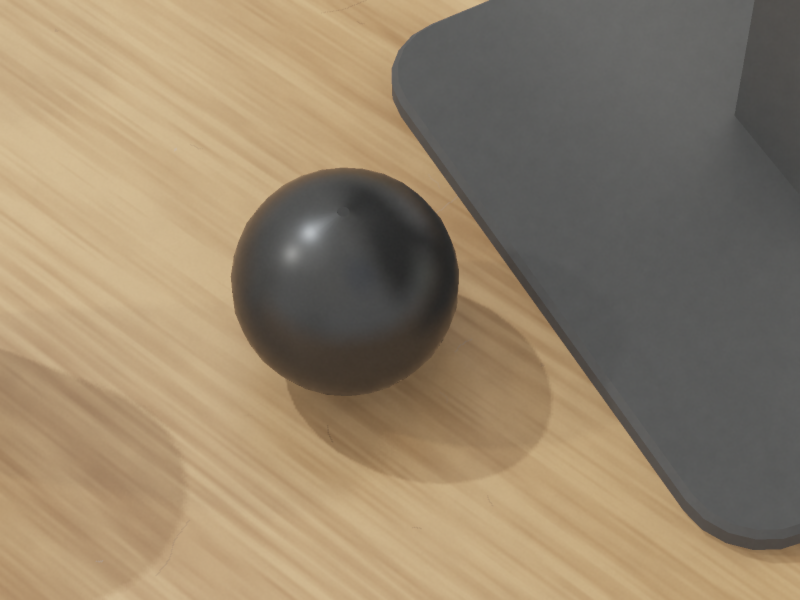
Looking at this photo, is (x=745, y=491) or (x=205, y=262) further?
(x=205, y=262)

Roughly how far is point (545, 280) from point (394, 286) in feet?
0.25

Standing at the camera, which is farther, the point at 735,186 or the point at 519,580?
the point at 735,186

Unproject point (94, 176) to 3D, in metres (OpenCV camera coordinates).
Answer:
(-0.098, -0.039, 0.781)

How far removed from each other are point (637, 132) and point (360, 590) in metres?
0.18

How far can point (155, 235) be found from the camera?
0.77 metres

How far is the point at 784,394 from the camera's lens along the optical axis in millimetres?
721

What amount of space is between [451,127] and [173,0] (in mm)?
113

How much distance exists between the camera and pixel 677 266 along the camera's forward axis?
2.455 feet

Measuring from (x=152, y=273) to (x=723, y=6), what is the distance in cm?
21.1

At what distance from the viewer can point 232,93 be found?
80.1 centimetres

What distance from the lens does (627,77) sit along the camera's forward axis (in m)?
0.79

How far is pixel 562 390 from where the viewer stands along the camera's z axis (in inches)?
28.88

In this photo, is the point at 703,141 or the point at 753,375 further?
the point at 703,141

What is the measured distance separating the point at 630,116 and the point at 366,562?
0.585 feet

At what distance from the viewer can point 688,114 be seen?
30.84 inches

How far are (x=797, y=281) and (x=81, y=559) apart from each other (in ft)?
0.76

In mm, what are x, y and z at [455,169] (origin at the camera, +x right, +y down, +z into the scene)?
(17, -41, 771)

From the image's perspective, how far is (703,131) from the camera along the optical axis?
0.78 metres

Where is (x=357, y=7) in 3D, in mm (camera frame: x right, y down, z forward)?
(-14, -98, 823)

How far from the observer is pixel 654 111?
0.78m
